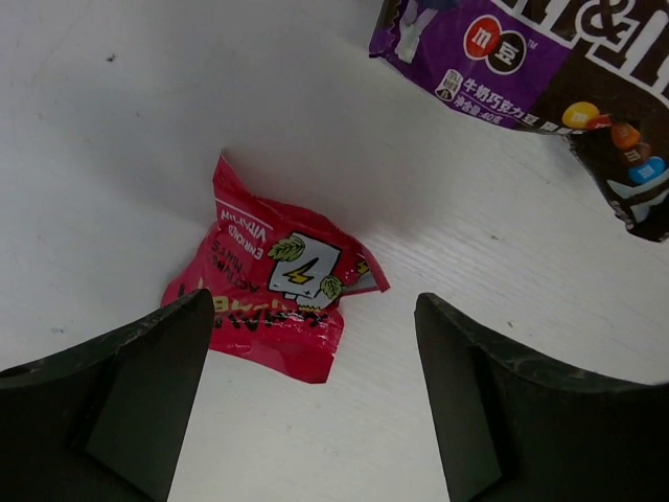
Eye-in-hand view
Question: If the gripper were to line up with the red packet seen at <274, 283>, would it shift left or right?
1. right
2. left
Answer: 2. left

Question: How far does the TCP still need to travel forward to reach the level of the red packet seen at <274, 283>?
Answer: 1.1 centimetres.

